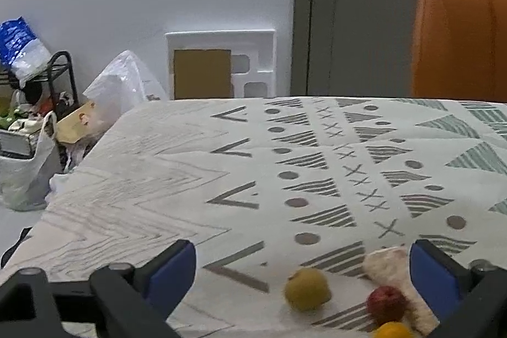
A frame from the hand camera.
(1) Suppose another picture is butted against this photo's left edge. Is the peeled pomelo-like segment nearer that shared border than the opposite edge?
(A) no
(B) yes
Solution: (A) no
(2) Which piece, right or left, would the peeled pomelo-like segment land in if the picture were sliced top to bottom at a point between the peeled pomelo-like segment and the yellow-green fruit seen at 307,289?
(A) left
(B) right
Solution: (B) right
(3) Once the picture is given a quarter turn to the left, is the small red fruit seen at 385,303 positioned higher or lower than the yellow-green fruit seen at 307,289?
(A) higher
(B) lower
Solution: (A) higher
